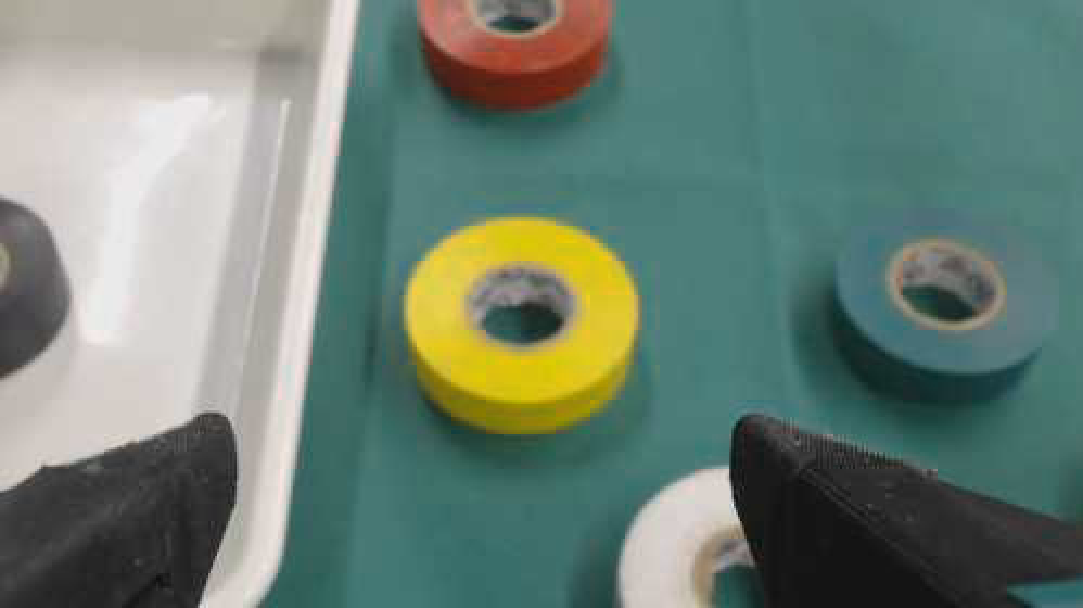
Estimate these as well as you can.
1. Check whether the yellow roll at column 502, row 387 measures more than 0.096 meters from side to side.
no
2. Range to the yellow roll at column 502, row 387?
That's 426 millimeters.
